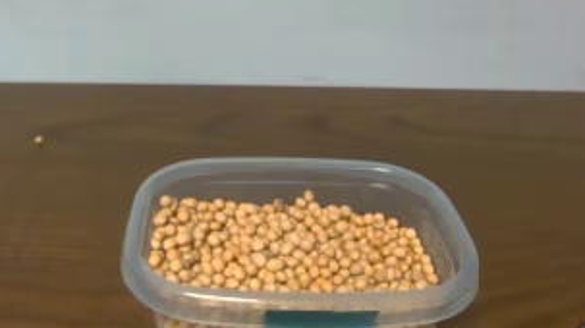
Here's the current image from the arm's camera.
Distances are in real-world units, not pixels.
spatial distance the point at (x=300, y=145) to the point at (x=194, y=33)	163mm
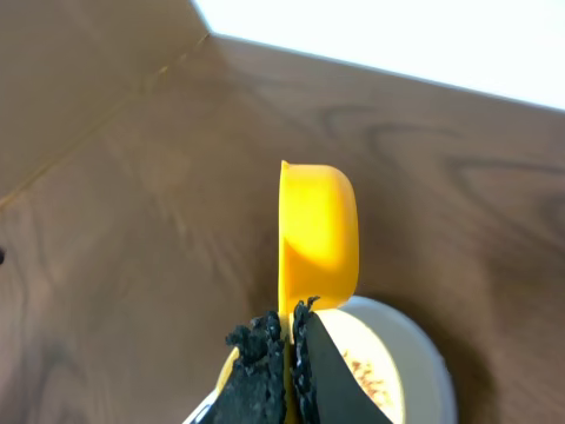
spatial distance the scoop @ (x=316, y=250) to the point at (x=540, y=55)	347mm
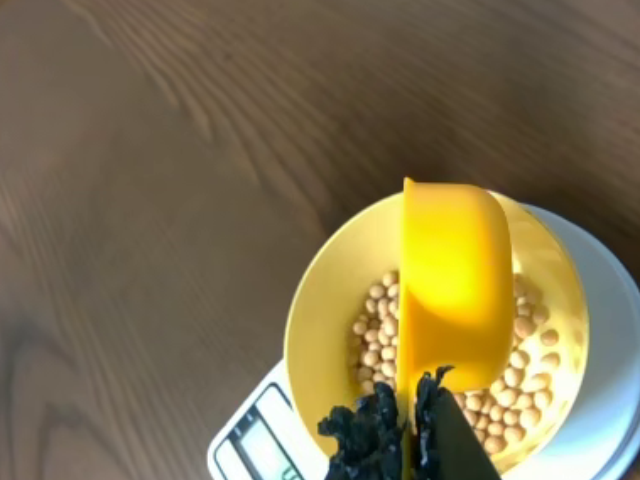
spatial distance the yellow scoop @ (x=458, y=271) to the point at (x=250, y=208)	268mm
